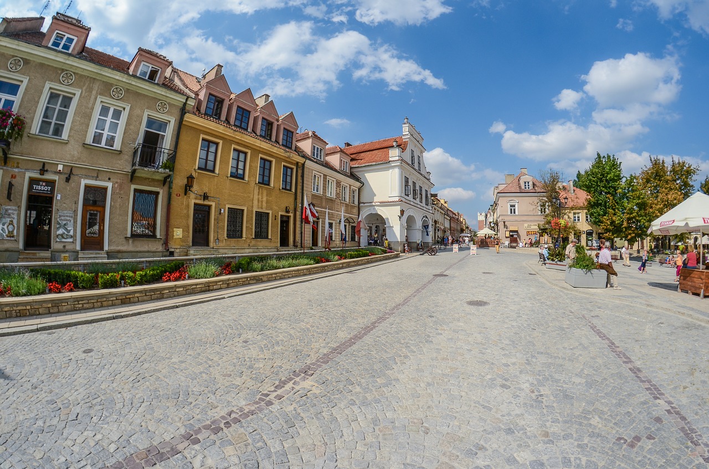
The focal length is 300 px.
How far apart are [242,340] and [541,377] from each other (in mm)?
5007

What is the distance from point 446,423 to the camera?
3230 millimetres

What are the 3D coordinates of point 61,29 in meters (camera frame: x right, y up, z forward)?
(-12.46, 8.73, 12.70)

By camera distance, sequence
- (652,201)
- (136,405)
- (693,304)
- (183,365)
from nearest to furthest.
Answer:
1. (136,405)
2. (183,365)
3. (693,304)
4. (652,201)

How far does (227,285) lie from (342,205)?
19471 mm

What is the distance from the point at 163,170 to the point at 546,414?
16.4 m

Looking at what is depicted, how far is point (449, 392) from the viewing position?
3852 millimetres

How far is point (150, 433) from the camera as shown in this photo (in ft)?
10.1

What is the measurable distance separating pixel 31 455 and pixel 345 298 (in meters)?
7.32

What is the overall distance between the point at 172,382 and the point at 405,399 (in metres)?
3.13

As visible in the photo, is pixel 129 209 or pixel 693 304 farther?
pixel 129 209

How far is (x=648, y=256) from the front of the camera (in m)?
29.1

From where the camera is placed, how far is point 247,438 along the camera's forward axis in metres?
3.01

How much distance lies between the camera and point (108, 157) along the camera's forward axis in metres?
13.4

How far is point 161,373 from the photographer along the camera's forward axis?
433 centimetres

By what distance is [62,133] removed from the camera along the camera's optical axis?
40.7 feet

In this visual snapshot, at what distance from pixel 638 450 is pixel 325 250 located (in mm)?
19887

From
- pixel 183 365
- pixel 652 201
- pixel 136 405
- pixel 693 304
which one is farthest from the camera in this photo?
pixel 652 201

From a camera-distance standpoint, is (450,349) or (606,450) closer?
(606,450)

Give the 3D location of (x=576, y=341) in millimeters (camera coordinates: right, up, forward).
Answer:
(4225, -2042, 5676)

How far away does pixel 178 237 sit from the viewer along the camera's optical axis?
50.4 feet

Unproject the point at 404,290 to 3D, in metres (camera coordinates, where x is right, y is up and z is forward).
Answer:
(1.83, -2.07, 11.04)

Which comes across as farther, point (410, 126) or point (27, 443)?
point (410, 126)
